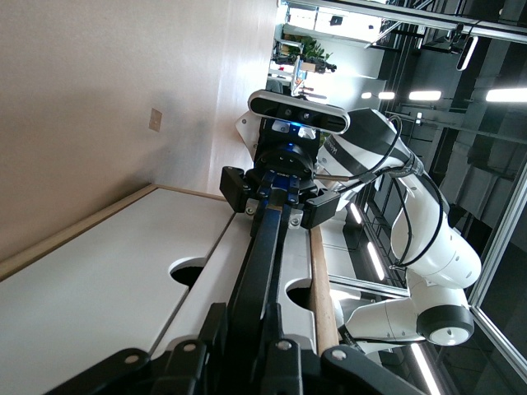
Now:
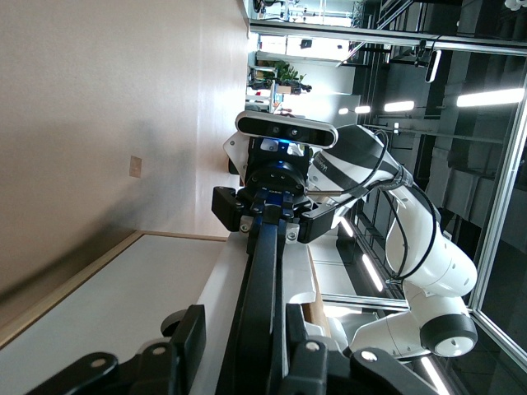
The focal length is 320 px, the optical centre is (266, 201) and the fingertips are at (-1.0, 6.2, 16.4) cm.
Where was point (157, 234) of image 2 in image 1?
[171, 189]
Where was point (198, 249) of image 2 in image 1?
[209, 206]
